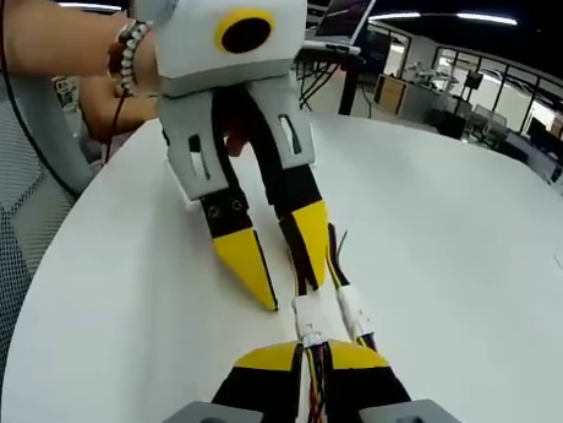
Checking pixel (137,240) against the white connector at (310,321), the farther from the camera turns out to be pixel (137,240).
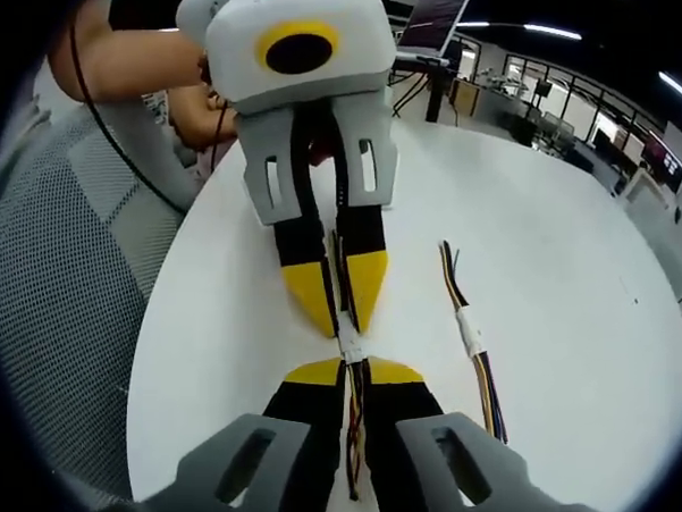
Checking pixel (174,248) against pixel (337,50), the farther from the camera turns out to be pixel (174,248).
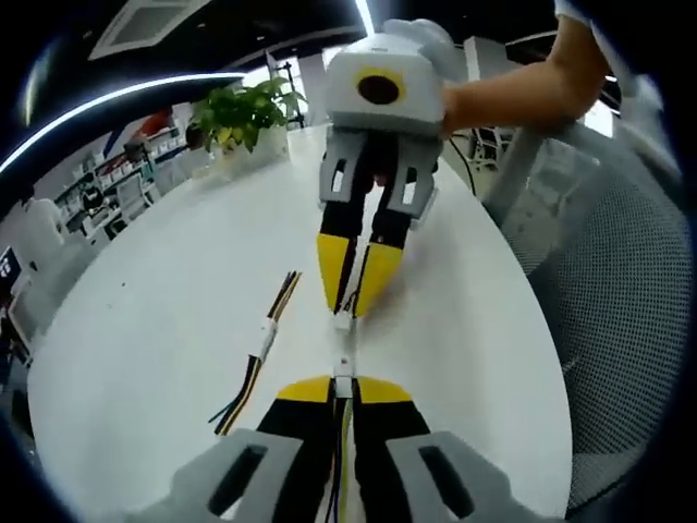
Checking the socket at (342,320) against the plug at (343,384), the farther from the camera turns out to be the socket.
